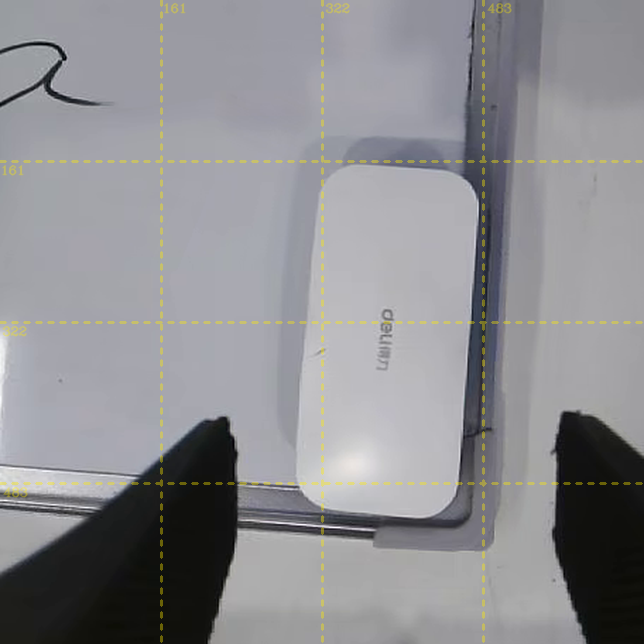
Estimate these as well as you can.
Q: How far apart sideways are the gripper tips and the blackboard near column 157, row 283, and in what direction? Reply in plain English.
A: Around 9.8 centimeters left.
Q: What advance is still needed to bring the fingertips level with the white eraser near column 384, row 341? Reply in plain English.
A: About 13.2 centimeters along the axis.
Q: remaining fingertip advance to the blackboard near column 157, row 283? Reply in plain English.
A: Estimated 18.1 centimeters.
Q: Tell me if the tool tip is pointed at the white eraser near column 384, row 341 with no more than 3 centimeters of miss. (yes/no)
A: No.
